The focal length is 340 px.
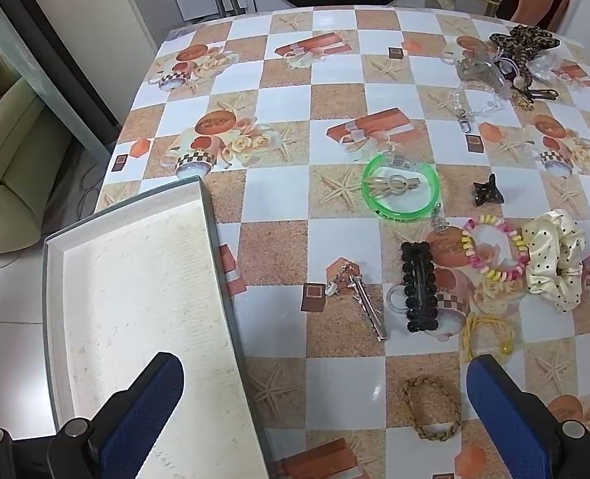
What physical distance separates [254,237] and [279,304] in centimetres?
7.2

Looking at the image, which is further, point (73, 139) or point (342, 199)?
point (73, 139)

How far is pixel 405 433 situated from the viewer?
23.7cm

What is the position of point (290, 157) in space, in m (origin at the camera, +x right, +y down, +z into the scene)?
(-0.005, -0.088, 0.359)

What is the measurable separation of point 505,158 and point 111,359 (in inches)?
18.70

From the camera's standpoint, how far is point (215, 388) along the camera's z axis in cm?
27.0

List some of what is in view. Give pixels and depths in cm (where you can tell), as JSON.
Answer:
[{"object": "green bangle", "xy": [400, 188]}, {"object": "black beaded snap clip", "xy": [418, 287], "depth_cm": 27.8}, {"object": "counter", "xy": [352, 64], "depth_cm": 40.8}, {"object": "shallow grey box lid", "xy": [143, 323], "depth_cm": 30.1}, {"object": "silver slide clip", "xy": [366, 301], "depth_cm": 28.1}, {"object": "pastel bead bracelet", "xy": [492, 248]}]

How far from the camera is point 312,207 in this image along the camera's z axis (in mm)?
331

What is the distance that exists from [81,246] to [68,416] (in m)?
0.193

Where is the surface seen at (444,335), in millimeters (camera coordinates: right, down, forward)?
(129, 82, 265)

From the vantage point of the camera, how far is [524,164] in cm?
32.1

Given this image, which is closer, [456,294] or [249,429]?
[249,429]

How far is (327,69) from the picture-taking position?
0.410 metres

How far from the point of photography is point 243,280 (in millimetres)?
311

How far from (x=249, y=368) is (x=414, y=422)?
0.485 ft

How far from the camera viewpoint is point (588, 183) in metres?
0.300

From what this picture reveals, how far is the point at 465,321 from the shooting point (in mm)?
266
